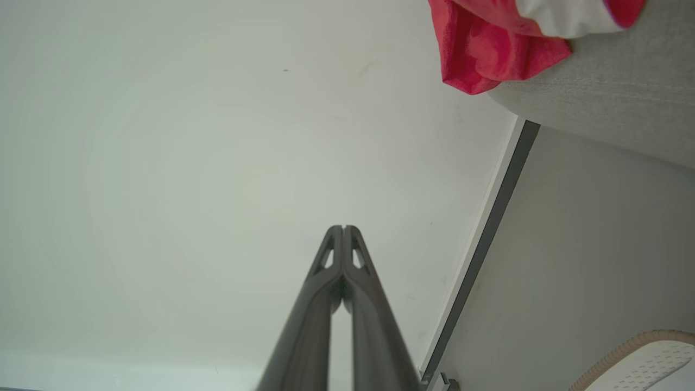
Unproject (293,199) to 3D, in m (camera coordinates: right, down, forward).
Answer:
(-0.133, -0.043, 0.680)

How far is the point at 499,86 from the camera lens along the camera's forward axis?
0.297m

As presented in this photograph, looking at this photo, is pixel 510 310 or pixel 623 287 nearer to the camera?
pixel 623 287

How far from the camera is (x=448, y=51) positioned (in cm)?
25.4

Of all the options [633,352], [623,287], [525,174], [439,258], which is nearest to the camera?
[633,352]

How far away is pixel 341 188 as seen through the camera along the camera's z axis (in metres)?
0.671

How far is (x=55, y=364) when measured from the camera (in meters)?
0.913

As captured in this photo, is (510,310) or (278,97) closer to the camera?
(278,97)

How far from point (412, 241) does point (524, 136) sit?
37.9 cm

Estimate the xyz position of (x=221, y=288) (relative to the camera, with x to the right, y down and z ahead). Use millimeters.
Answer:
(-378, 221, 808)

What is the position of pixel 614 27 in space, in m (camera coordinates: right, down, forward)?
(0.157, -0.110, 0.142)

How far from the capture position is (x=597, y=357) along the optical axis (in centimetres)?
45.1

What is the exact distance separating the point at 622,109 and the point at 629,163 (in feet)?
1.254

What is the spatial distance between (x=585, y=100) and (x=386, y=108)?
42.4 cm

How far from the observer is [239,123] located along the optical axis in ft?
1.918

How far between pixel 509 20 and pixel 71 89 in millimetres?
778

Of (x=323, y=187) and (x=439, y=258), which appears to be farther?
(x=439, y=258)

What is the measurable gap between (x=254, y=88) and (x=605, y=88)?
558 mm

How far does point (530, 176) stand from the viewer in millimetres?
641

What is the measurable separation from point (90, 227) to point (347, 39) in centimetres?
78.3

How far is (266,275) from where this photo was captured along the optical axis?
793 millimetres

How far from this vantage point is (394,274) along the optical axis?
81.4 centimetres

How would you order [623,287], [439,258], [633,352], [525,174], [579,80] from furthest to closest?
[439,258]
[525,174]
[623,287]
[633,352]
[579,80]
